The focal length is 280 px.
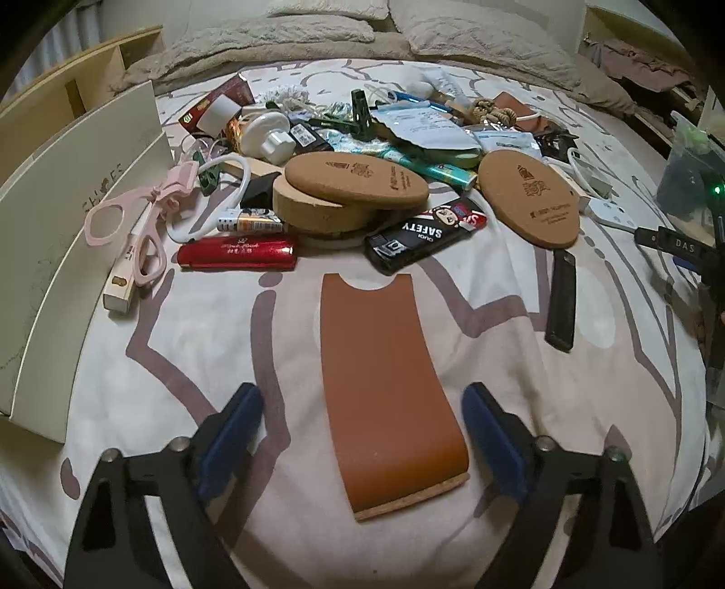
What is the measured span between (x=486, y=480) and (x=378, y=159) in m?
0.218

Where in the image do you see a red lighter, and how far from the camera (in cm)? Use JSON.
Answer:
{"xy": [237, 256], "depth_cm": 15.1}

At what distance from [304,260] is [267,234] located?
30 millimetres

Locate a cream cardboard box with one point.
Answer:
[68, 226]

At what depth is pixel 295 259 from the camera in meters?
0.155

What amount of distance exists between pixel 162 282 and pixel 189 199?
0.291 ft

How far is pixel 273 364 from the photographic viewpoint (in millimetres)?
120

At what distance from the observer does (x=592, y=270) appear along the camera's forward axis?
154 mm

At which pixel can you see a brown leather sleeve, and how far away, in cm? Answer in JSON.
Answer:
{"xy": [376, 362], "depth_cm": 11.2}

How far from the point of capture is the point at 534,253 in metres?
0.158

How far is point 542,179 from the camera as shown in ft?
0.582

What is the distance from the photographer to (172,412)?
0.340 feet

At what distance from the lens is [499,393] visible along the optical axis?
109mm

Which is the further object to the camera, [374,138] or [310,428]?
[374,138]

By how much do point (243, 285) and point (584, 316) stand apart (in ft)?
0.681

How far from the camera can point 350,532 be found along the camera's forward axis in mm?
80

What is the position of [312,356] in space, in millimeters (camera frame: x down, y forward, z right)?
(20, 123, -21)

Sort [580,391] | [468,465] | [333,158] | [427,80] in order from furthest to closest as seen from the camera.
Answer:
[427,80], [333,158], [580,391], [468,465]

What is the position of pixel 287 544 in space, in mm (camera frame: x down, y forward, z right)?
(89, 76, -28)

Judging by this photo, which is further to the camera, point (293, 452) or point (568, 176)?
point (568, 176)
